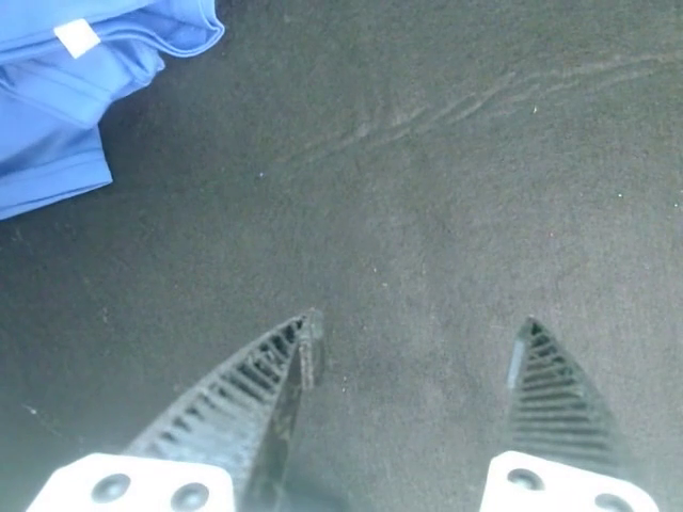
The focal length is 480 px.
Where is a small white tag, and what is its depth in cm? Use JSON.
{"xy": [76, 37], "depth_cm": 20.8}
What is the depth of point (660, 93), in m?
0.247
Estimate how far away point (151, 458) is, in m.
0.082
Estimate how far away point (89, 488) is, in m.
0.074
